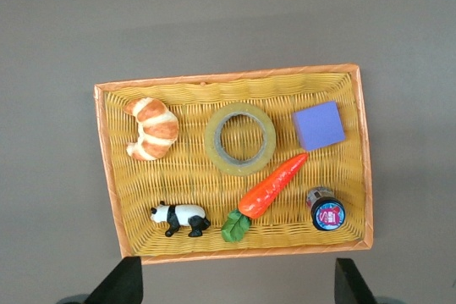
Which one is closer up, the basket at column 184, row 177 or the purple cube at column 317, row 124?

purple cube

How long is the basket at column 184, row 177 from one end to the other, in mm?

398

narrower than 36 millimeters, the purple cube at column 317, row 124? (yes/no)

no

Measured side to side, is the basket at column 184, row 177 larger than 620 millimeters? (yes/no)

no

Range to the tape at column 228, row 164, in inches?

19.8

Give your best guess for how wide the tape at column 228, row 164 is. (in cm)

10.8

